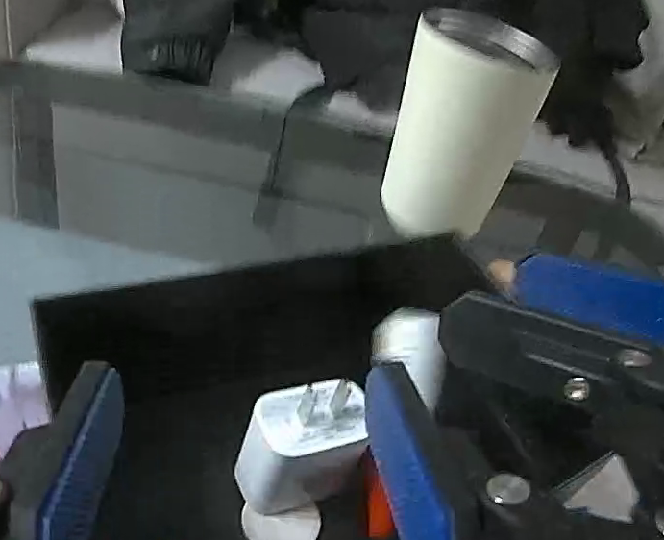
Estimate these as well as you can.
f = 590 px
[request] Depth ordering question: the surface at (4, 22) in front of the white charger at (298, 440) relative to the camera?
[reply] no
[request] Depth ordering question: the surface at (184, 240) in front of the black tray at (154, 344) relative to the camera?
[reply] no
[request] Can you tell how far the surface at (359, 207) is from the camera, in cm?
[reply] around 39.3 centimeters
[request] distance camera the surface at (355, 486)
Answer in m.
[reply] around 0.224 meters
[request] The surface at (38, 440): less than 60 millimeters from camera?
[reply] no
